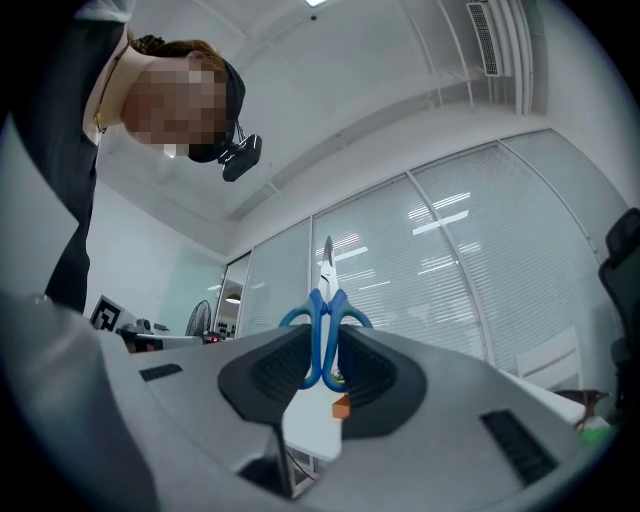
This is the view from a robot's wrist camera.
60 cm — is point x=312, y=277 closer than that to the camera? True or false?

False

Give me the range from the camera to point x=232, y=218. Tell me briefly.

291 cm, roughly.

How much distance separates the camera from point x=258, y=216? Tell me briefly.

About 245 cm.

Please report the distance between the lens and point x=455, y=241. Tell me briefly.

Somewhere near 75 cm.

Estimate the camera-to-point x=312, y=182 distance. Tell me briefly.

193 cm from the camera.

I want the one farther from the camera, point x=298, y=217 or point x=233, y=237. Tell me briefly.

I think point x=233, y=237.

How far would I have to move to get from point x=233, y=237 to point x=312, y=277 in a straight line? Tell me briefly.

Just about 235 cm.

